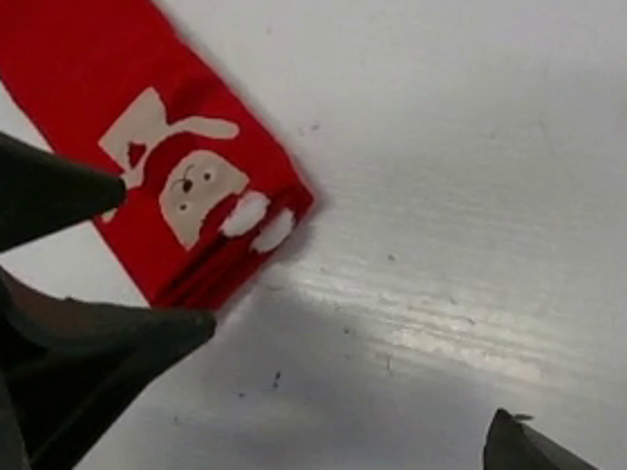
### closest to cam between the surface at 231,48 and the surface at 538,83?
surface at 538,83

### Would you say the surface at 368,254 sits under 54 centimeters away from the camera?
yes

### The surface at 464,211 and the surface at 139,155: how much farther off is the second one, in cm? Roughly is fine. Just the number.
6

